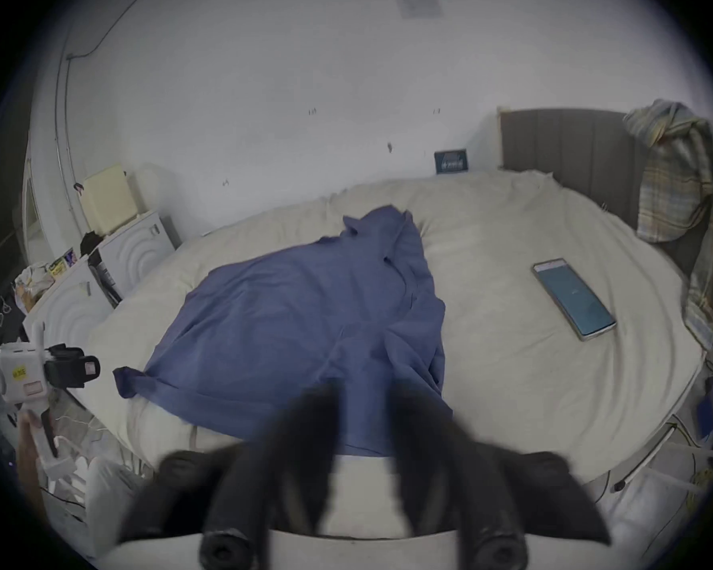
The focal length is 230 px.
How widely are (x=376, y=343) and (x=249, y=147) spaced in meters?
1.294

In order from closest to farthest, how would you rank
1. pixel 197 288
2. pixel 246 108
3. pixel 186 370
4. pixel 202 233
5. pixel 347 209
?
pixel 186 370, pixel 197 288, pixel 347 209, pixel 246 108, pixel 202 233

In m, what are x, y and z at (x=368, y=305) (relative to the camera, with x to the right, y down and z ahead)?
(0.017, 0.030, 0.329)

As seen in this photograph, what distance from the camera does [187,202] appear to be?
1.233 m

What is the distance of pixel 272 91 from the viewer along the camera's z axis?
2.773ft

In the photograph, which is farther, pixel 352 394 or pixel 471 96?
pixel 471 96

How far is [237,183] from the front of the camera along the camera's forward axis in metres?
1.155

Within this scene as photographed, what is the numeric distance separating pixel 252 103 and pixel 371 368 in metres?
1.376

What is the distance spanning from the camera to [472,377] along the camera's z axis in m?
0.212

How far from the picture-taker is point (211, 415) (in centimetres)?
22.5

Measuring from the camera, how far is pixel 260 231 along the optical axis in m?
0.836

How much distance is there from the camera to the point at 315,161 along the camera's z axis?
1.069 metres

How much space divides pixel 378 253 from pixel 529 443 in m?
0.377

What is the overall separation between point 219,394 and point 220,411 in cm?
3.0

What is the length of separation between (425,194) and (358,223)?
1.042 ft

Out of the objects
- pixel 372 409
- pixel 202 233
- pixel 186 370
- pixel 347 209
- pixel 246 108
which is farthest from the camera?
pixel 202 233

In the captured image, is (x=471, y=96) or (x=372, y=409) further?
(x=471, y=96)

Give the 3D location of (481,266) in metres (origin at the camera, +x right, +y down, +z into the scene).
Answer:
(0.212, -0.032, 0.349)

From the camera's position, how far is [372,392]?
207 millimetres

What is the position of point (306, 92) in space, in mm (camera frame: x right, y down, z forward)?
(-259, -961, 855)

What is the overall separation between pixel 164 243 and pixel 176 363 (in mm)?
1414

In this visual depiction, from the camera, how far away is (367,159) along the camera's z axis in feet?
3.430

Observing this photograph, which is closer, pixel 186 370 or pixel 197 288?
pixel 186 370
